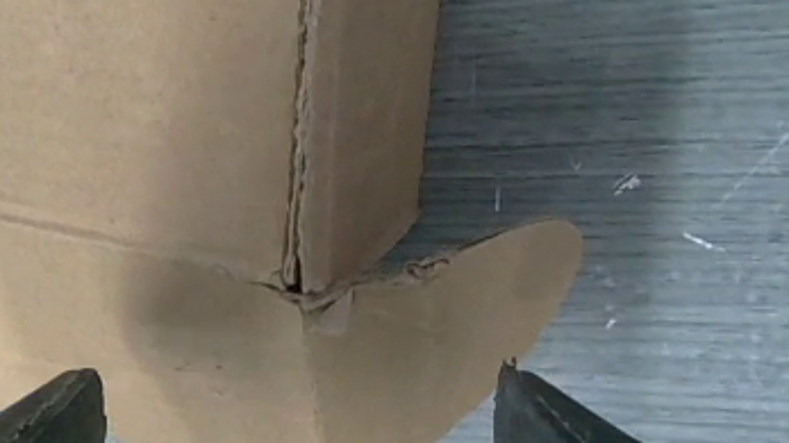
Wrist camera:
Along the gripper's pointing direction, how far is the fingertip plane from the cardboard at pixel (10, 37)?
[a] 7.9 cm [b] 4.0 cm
b
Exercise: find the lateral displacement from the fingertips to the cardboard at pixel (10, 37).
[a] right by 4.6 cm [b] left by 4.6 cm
b
